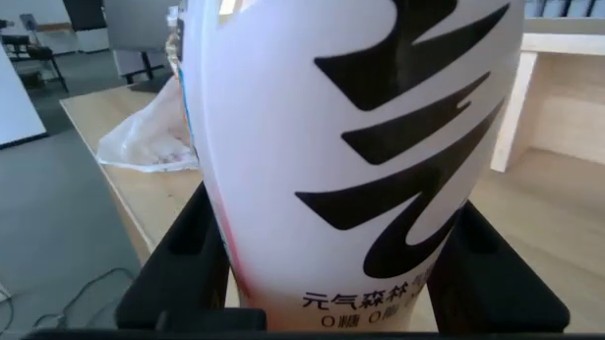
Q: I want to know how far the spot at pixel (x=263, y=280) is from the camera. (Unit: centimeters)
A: 7.7 centimeters
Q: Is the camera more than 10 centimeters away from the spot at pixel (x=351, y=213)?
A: no
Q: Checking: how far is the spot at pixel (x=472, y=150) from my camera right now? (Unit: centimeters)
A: 6.3 centimeters
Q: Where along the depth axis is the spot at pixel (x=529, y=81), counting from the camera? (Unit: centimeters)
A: 39.3 centimeters
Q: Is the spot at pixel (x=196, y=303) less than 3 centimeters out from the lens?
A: no
